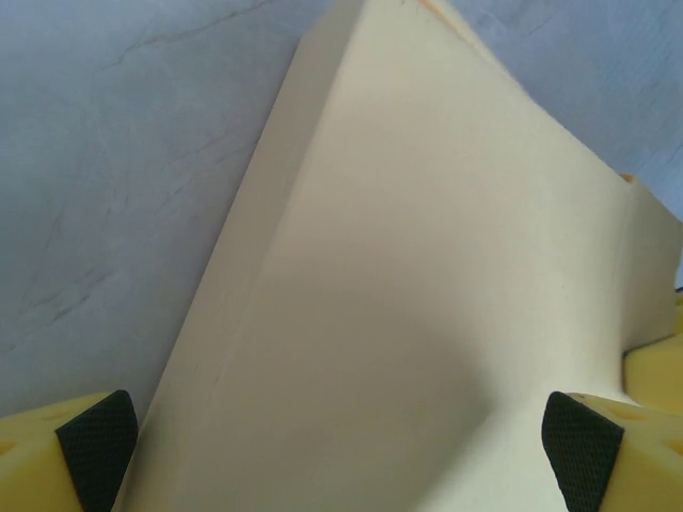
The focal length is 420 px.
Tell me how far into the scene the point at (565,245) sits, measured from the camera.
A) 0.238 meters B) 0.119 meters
B
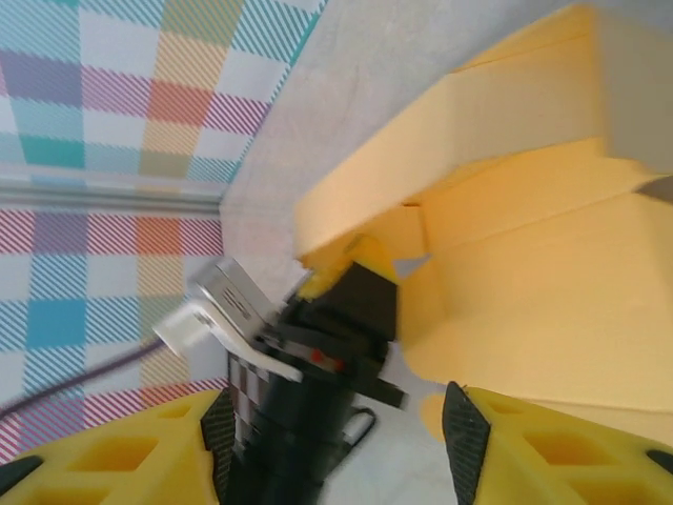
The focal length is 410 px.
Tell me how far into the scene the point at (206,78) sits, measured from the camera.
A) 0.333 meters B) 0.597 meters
B
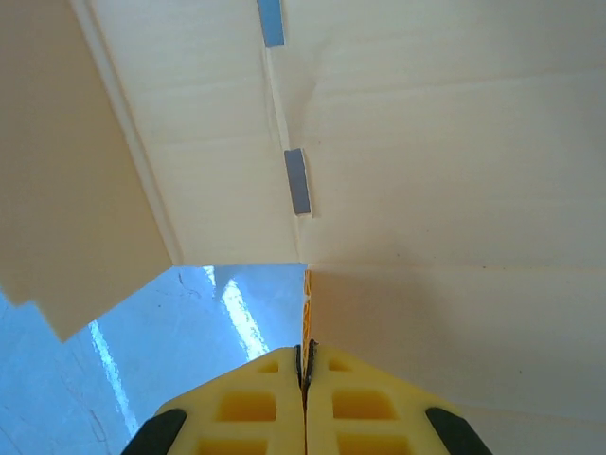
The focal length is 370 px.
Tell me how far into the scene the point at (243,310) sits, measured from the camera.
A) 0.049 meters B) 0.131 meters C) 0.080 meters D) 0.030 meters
B
